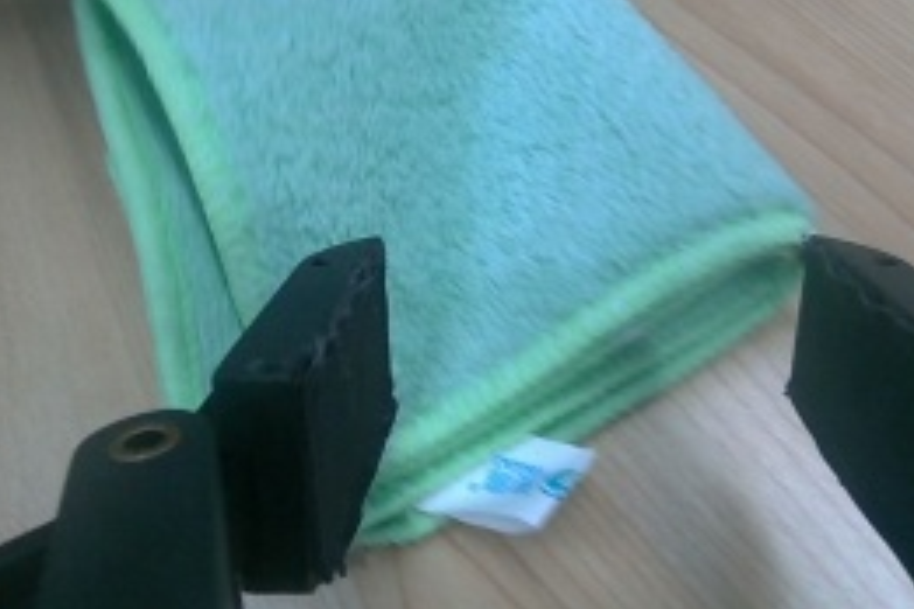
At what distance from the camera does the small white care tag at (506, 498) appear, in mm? It's roughly 121 mm from the lens.
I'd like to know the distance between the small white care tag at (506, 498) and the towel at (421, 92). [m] Around 0.085 m, point to point.
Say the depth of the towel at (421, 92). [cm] I'd say 16.2 cm.
